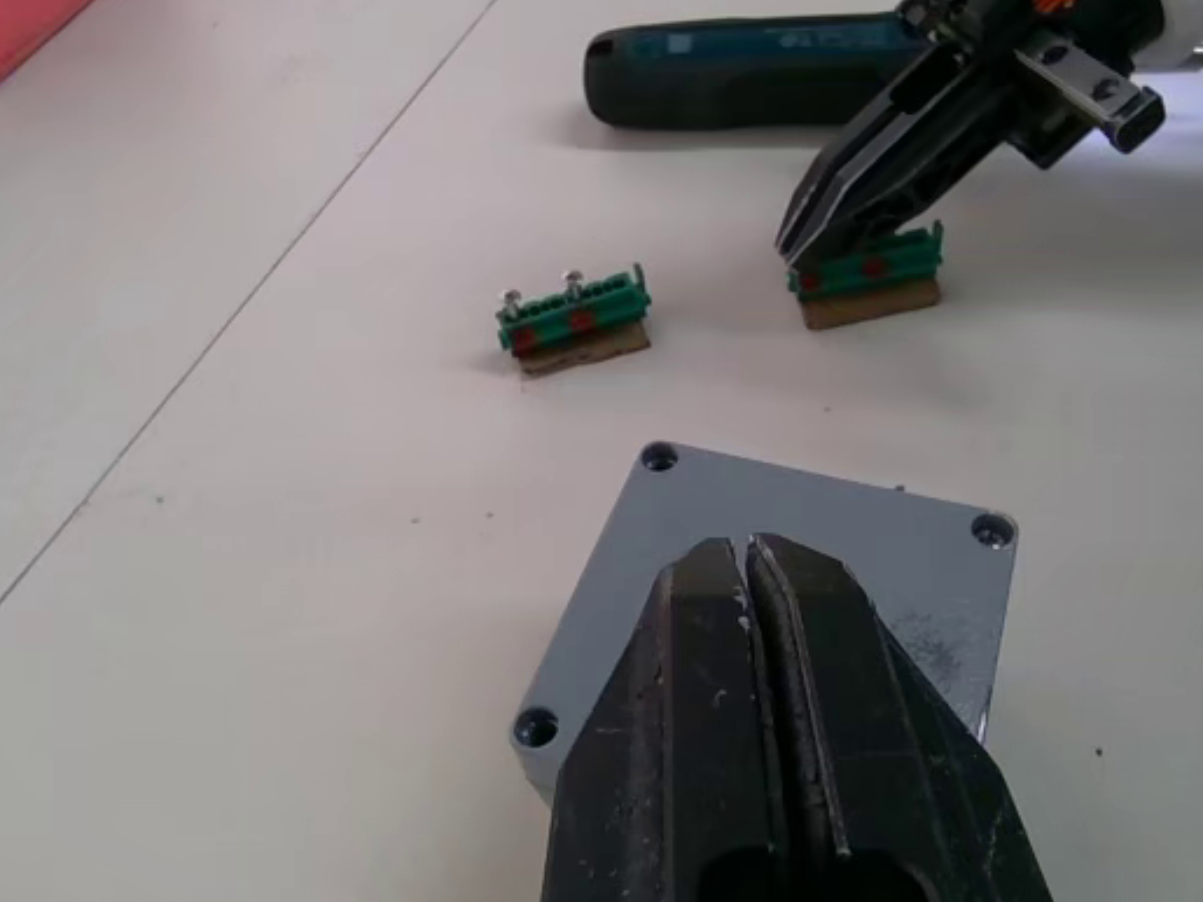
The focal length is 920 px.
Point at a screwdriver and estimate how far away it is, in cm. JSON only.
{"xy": [804, 71], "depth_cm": 32.6}
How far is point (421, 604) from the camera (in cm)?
24.6
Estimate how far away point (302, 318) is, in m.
0.322
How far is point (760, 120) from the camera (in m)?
0.345
